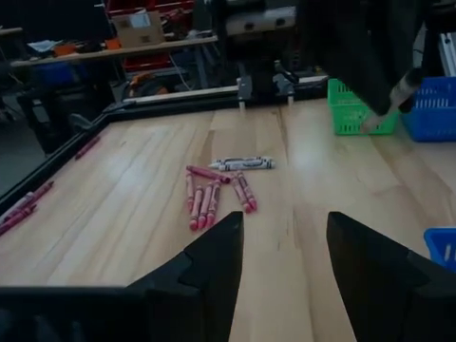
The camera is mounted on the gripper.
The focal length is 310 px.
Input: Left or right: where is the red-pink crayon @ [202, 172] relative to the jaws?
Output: left
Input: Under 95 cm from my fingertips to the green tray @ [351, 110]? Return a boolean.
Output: True
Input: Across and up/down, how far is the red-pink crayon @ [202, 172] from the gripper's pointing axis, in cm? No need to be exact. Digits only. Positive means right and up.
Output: [-10, -9]
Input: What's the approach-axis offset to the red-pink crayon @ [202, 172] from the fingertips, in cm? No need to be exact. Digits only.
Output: 32
